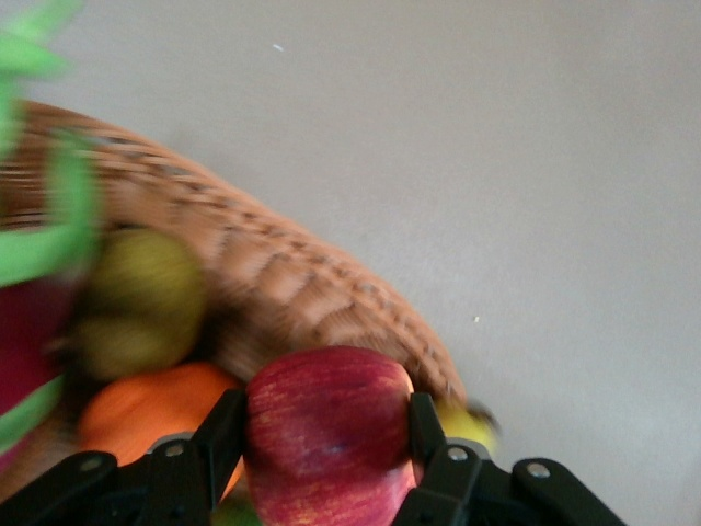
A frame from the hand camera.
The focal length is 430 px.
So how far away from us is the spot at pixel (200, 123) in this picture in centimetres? 23.7 cm
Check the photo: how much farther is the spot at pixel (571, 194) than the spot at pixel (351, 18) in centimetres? 4.8 cm
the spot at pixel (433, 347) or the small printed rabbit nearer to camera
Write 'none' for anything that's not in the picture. none
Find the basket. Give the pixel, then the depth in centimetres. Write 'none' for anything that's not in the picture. (297, 279), 20.7 cm
